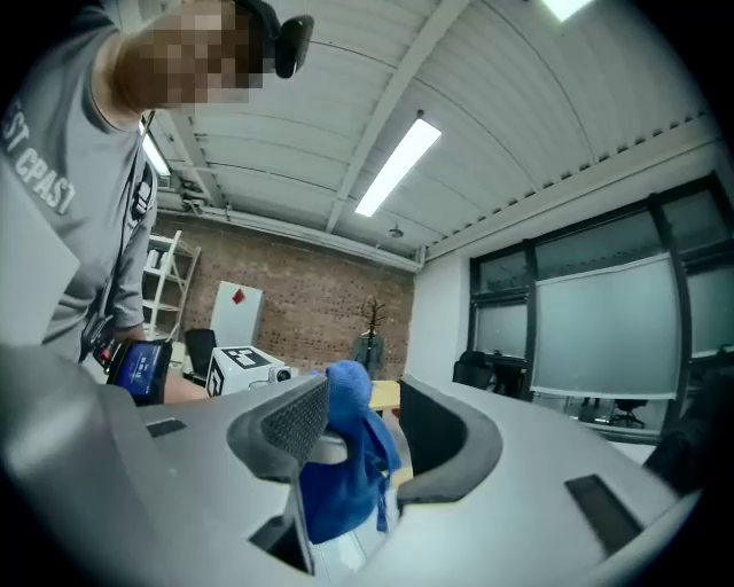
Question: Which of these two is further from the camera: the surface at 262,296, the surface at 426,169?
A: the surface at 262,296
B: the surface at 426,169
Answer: A

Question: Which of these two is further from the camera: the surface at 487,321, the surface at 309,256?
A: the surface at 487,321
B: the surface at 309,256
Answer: B

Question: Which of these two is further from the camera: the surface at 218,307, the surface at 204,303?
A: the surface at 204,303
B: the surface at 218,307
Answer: A

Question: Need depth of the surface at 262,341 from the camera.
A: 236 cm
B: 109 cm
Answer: A

